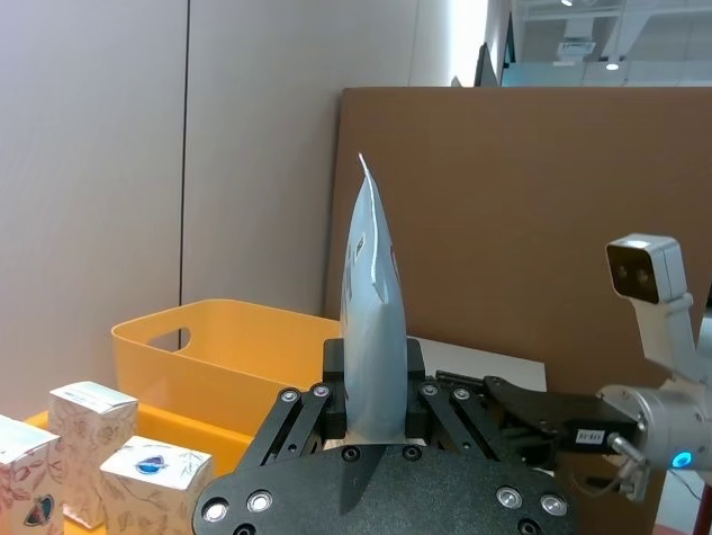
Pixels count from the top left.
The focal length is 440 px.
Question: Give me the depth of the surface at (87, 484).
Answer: roughly 34.5 centimetres

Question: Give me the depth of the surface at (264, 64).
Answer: roughly 70.6 centimetres

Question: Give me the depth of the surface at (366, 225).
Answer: roughly 14.5 centimetres

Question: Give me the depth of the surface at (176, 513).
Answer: roughly 27.1 centimetres

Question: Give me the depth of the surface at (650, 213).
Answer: roughly 74.8 centimetres

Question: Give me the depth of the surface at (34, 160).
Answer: roughly 40.5 centimetres

